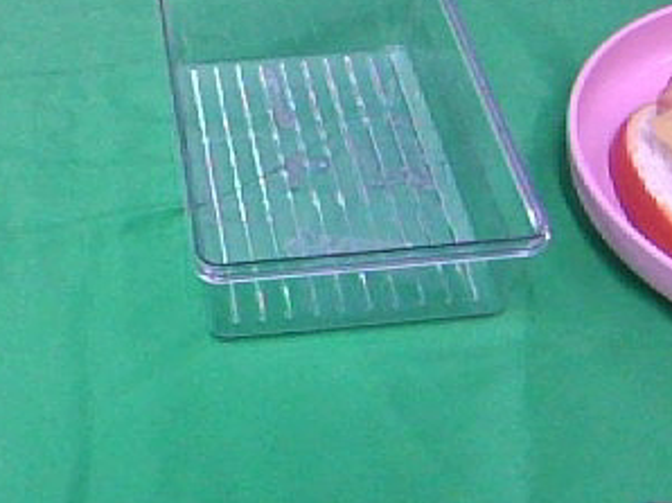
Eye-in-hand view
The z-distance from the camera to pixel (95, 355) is 433 millimeters.
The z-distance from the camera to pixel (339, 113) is 538 millimeters.
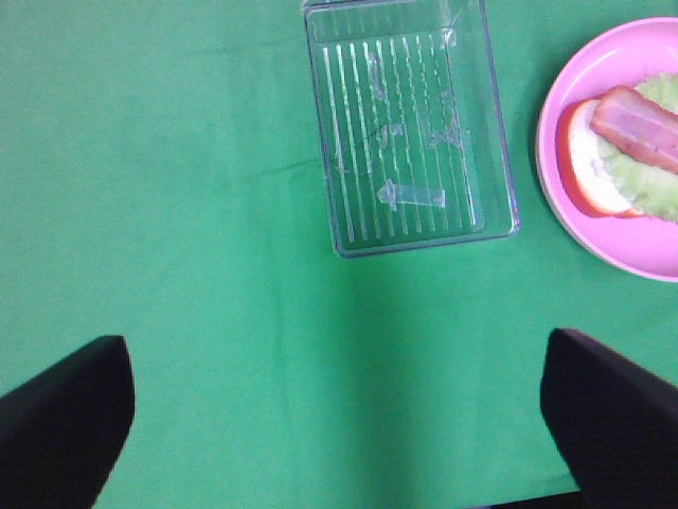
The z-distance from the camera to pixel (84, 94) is 415 millimeters.
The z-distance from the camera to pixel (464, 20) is 411 millimeters.
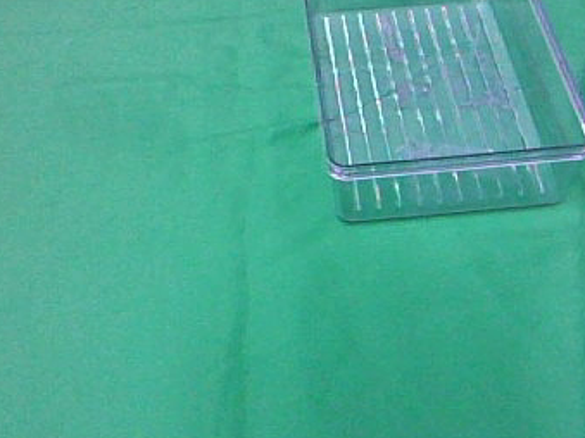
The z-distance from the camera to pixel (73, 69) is 529 millimeters.
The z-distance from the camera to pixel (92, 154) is 485 millimeters.
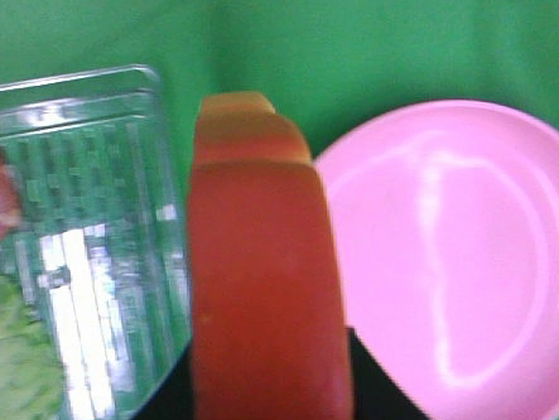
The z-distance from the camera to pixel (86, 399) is 338 millimeters.
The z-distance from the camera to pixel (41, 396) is 327 millimeters.
